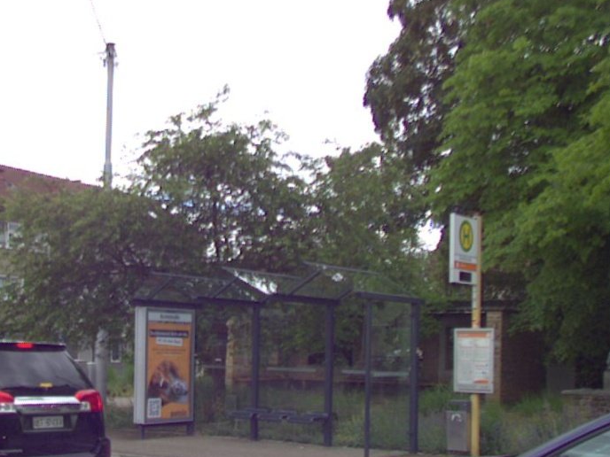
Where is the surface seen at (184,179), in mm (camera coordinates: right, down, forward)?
(-2407, -962, 17775)

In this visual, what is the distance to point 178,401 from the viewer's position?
15.6 metres

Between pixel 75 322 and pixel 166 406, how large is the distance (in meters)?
2.39

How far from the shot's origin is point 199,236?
19.3m

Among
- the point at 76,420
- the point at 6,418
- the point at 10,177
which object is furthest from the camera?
the point at 10,177

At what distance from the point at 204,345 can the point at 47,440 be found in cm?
873

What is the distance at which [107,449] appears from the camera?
301 inches

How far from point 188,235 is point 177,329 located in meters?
2.40

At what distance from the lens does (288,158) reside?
17345 mm

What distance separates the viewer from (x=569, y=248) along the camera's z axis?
21.8 meters

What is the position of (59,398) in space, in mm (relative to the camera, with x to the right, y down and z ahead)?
(-2076, 1403, 7257)

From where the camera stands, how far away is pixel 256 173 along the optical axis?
53.2 feet

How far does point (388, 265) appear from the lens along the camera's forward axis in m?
17.9

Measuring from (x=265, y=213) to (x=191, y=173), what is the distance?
1629 millimetres

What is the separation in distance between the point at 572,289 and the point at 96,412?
651 inches

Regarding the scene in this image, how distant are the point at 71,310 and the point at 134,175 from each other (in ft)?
9.97

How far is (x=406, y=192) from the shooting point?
2102cm

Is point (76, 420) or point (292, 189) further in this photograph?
point (292, 189)

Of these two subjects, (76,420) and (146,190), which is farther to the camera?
(146,190)

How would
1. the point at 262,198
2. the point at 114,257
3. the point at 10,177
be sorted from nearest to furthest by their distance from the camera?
the point at 114,257
the point at 262,198
the point at 10,177

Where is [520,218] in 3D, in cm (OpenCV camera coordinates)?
(521, -17, 2368)

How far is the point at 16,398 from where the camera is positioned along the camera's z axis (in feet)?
23.0

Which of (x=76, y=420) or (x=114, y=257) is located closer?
(x=76, y=420)
